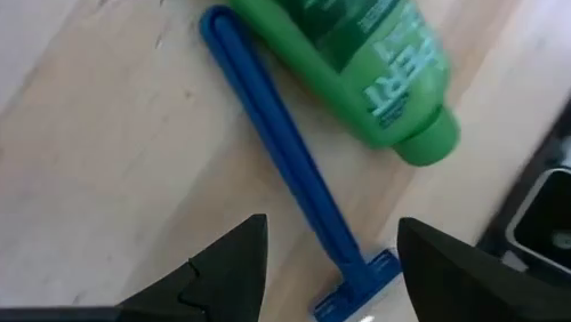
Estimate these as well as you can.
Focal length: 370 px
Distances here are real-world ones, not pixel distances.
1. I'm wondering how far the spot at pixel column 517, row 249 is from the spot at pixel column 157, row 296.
6.4 in
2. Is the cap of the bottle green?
Yes, the bottle's cap is green.
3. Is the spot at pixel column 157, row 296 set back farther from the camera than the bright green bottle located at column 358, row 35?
Nope
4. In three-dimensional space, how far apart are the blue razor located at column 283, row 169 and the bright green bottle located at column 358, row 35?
1.7 in
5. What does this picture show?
A blue razor-shaped object and a green bottle lie on a light brown surface, with black gripper fingers at the bottom edge.
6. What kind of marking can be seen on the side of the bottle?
Large pale lettering
